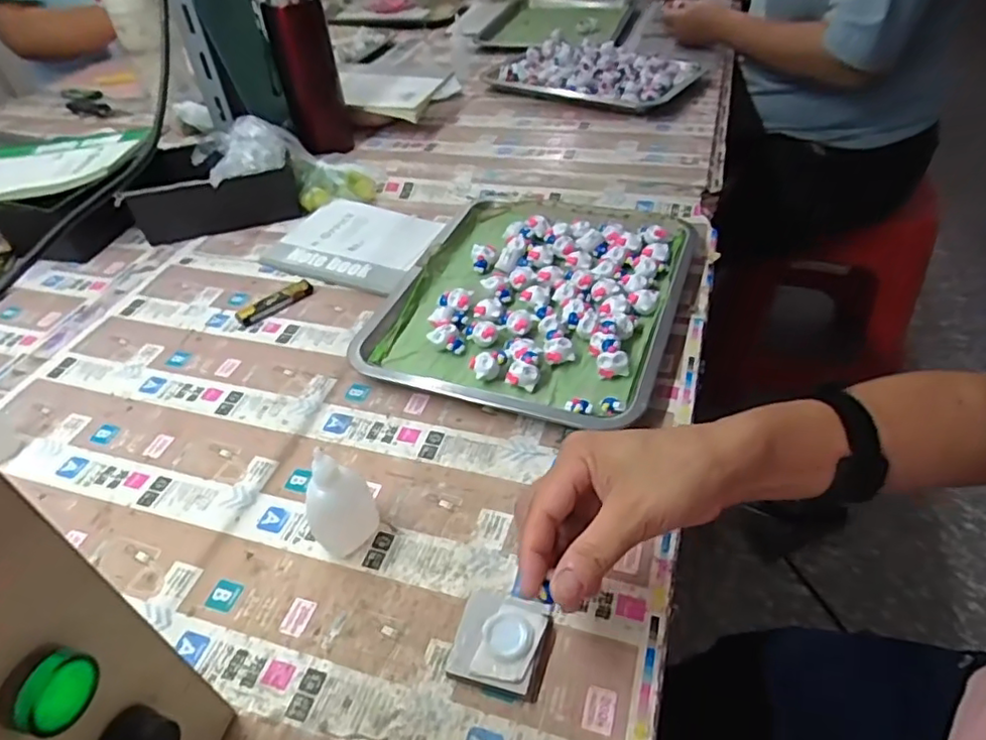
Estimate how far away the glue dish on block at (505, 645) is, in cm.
36.3
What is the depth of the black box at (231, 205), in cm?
77.7
